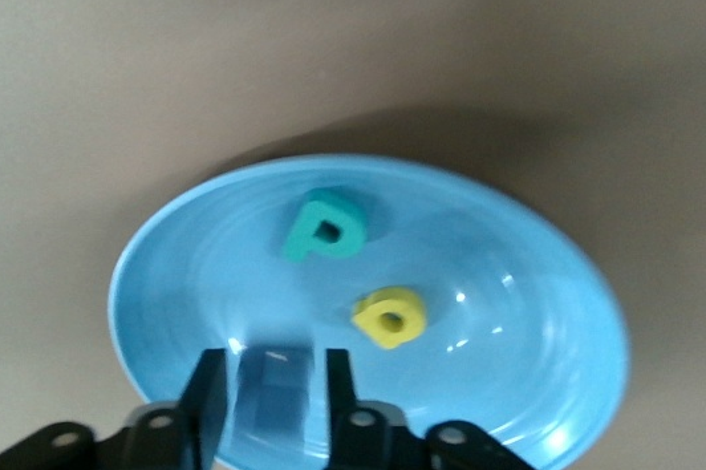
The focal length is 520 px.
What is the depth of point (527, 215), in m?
0.149
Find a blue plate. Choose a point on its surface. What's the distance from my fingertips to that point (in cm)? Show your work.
Where the fingertips would meet: pixel (274, 378), depth ≈ 16.4 cm
Blue plate: pixel (519, 356), depth ≈ 20.1 cm
Ahead = object depth - fingertip depth = 20.1 - 16.4 = 3.7 cm
Right of the fingertips ≈ 9.4 cm
Down from the fingertips ≈ 0.6 cm
Straight-line distance = sqrt(ahead^2 + right^2 + down^2) = sqrt(3.7^2 + 9.4^2 + 0.6^2) = 10.1 cm
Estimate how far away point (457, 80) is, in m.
0.157
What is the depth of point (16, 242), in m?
0.225
